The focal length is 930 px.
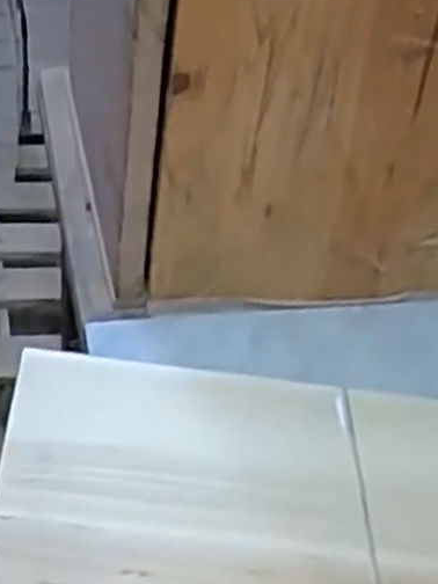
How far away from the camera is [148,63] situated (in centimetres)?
54.5

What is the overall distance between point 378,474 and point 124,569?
6.25 inches

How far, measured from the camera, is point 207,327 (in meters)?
0.65

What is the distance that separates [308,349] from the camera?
0.65m

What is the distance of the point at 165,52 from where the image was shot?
540 millimetres

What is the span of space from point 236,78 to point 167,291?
6.76 inches

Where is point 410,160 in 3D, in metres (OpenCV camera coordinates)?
(0.125, -0.088, 0.628)

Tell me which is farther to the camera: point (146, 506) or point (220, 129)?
point (220, 129)

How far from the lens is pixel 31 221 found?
1.69 meters

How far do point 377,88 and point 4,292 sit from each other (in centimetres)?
108.3

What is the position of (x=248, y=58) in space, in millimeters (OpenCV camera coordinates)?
(17, -139, 550)

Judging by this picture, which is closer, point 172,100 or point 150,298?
point 172,100

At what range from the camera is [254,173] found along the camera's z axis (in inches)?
23.99

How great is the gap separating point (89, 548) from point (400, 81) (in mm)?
330

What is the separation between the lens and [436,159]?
63.1cm

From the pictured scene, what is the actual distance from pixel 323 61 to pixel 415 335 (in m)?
0.21

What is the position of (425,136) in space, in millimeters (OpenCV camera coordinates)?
(133, -102, 617)

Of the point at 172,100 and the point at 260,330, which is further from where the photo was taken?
the point at 260,330

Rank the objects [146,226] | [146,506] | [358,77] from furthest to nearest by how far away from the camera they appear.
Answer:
[146,226]
[358,77]
[146,506]

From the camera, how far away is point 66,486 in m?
0.52

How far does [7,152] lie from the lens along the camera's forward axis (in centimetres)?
170.3

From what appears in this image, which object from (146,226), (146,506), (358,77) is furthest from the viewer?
(146,226)

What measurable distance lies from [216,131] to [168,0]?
9.6cm
